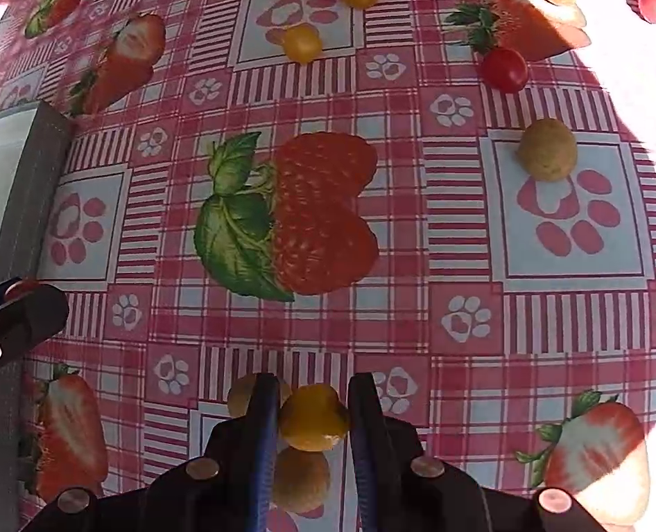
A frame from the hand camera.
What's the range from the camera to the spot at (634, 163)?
approx. 15.4 cm
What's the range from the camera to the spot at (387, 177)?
approx. 17.8 cm
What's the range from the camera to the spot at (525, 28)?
approx. 18.1 cm
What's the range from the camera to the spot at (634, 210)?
approx. 15.0 cm
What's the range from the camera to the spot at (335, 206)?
approx. 18.0 cm
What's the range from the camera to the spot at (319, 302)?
approx. 17.2 cm
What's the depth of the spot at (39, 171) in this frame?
approx. 20.7 cm
